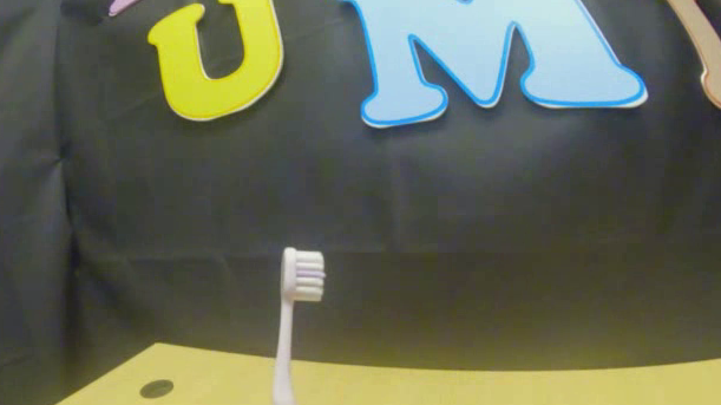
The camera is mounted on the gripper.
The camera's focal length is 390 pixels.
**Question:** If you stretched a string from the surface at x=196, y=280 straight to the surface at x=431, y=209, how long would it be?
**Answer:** 42.3 centimetres

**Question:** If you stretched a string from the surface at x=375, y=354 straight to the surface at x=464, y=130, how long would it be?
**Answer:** 37.1 centimetres

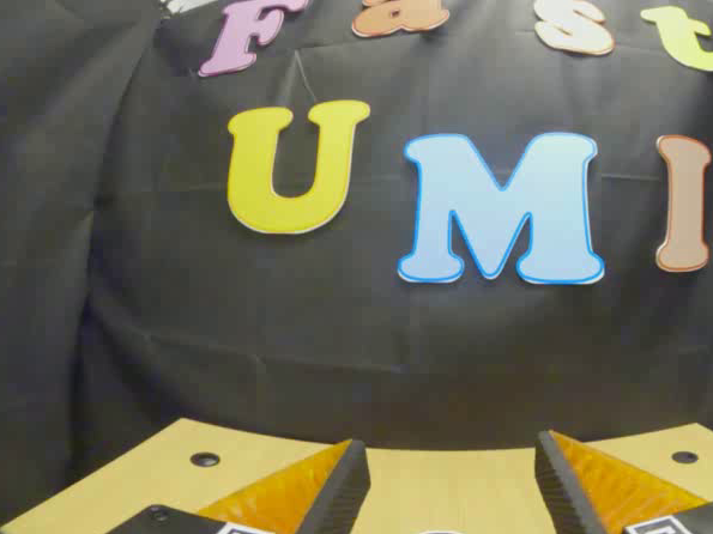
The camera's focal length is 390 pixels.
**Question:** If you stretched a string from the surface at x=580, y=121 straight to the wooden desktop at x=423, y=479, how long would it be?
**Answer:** 82.3 centimetres

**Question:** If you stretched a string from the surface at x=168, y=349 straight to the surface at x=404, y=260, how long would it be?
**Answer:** 57.6 centimetres

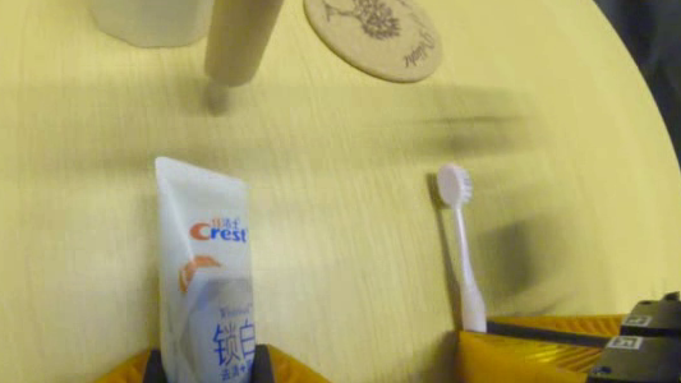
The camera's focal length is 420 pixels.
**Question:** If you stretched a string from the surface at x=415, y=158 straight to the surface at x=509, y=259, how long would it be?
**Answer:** 9.1 centimetres

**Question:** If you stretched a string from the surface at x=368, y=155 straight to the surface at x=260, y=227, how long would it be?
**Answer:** 7.1 centimetres

